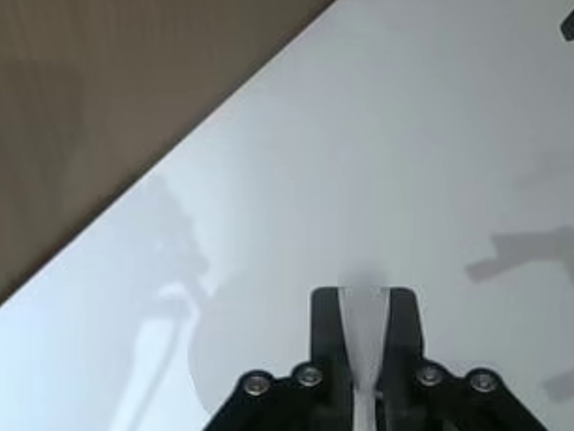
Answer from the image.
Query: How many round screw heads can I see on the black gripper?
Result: Four screw heads
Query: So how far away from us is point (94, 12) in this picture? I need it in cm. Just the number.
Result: 42.3
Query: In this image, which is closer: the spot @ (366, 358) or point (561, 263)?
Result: spot @ (366, 358)
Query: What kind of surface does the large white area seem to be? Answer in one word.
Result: Table
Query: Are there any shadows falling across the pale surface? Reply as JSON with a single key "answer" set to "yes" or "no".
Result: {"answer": "yes"}
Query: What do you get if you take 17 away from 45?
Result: It's 28
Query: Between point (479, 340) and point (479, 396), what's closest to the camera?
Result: point (479, 396)
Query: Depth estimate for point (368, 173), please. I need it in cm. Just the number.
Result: 52.2
